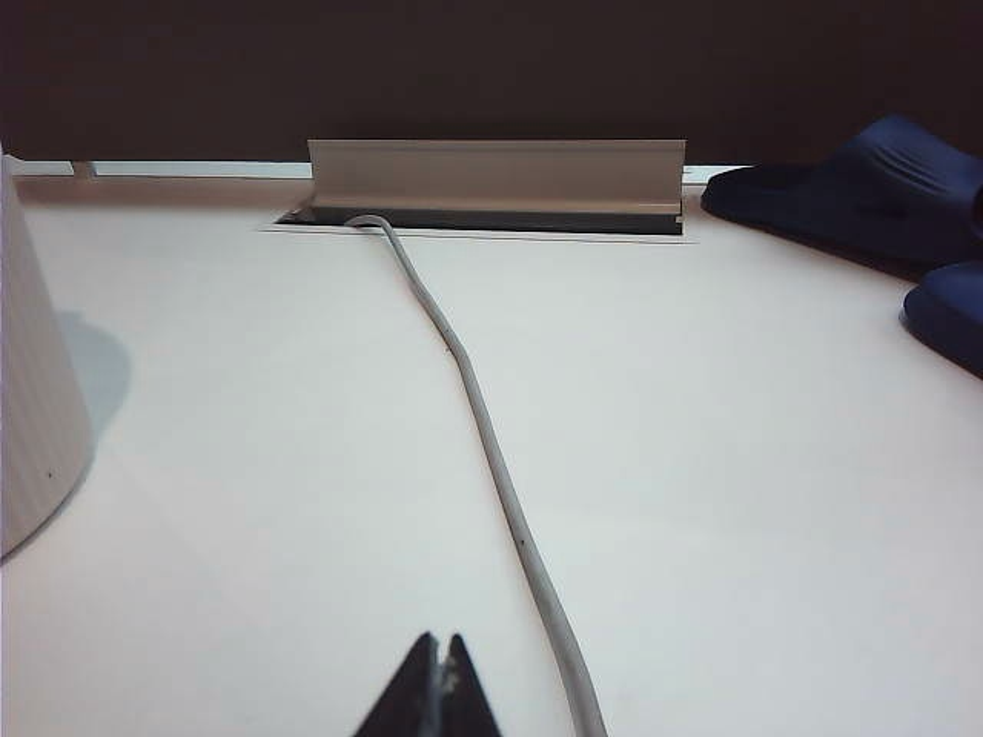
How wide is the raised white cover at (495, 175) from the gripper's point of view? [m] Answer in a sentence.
A grasp on the raised white cover at (495, 175) requires a jaw opening of about 0.064 m.

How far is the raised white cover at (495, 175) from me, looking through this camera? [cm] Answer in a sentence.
The camera sees the raised white cover at (495, 175) at a depth of 68.7 cm.

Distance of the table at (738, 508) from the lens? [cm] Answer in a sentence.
Measured from the camera, the table at (738, 508) is 31.3 cm away.

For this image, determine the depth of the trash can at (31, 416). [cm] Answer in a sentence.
The z-distance from the camera to the trash can at (31, 416) is 30.0 cm.

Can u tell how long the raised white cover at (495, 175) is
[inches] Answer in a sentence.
The length of the raised white cover at (495, 175) is about 14.6 in.

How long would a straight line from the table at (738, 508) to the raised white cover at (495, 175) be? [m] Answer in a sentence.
A string stretched from the table at (738, 508) to the raised white cover at (495, 175) would measure 0.465 m.

